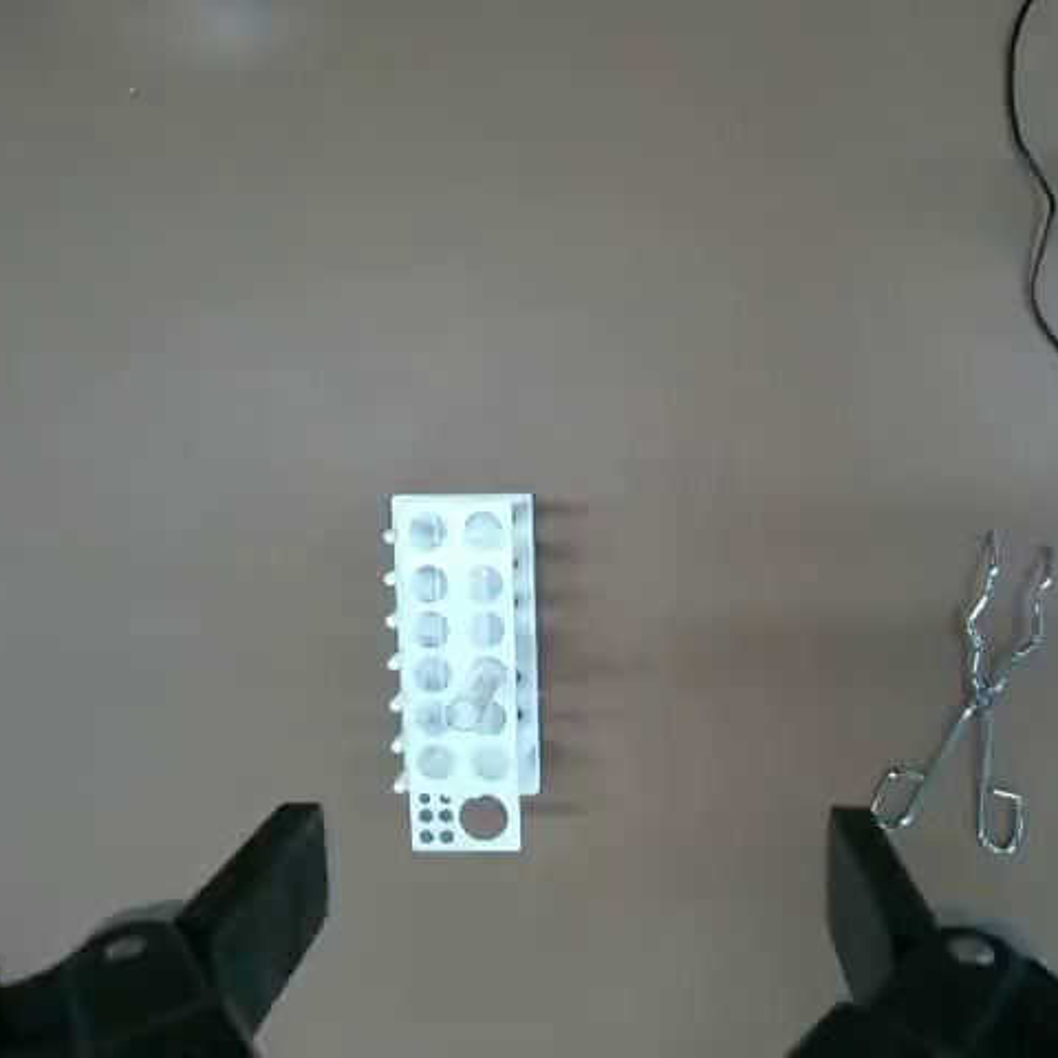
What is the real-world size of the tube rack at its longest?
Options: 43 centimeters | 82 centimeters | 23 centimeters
23 centimeters
